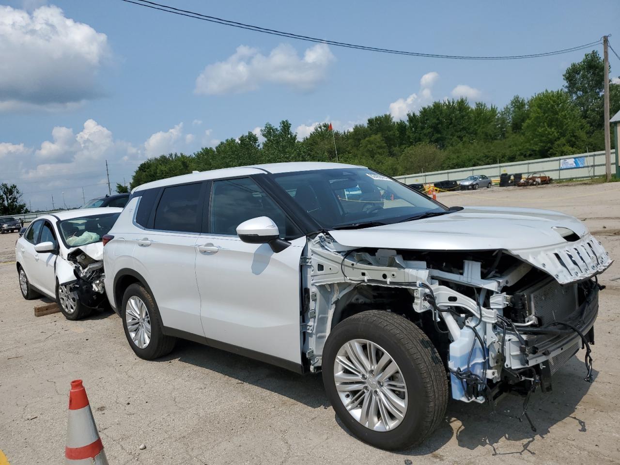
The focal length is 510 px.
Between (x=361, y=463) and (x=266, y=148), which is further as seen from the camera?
(x=266, y=148)

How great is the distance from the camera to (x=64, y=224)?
8398mm

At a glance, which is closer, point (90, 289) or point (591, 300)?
point (591, 300)

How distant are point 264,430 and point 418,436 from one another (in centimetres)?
123

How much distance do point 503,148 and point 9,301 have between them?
79517 mm

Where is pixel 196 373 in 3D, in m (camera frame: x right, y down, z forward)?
(-1.13, 1.40, 5.10)

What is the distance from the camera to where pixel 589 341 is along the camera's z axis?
3686mm

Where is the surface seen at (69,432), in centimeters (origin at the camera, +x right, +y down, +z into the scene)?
(-132, 110, 282)

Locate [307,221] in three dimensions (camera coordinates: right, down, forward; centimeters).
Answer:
(-2, -8, 384)

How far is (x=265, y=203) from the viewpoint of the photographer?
13.8 ft

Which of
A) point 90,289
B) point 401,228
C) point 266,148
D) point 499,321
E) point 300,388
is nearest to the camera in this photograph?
point 499,321

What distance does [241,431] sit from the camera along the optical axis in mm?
3803

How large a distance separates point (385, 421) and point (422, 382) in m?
0.48

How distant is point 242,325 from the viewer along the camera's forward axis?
4145mm

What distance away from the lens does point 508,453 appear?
3.22 metres

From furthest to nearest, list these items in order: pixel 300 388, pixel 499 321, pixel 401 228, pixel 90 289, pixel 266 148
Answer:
pixel 266 148, pixel 90 289, pixel 300 388, pixel 401 228, pixel 499 321

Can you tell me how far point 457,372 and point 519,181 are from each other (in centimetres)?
4698

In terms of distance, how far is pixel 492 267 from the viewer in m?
3.06

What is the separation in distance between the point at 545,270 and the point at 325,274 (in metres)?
1.40

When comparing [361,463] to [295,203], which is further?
[295,203]

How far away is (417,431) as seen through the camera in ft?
10.1

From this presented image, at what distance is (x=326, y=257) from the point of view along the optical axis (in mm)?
3578

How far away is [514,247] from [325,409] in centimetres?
201
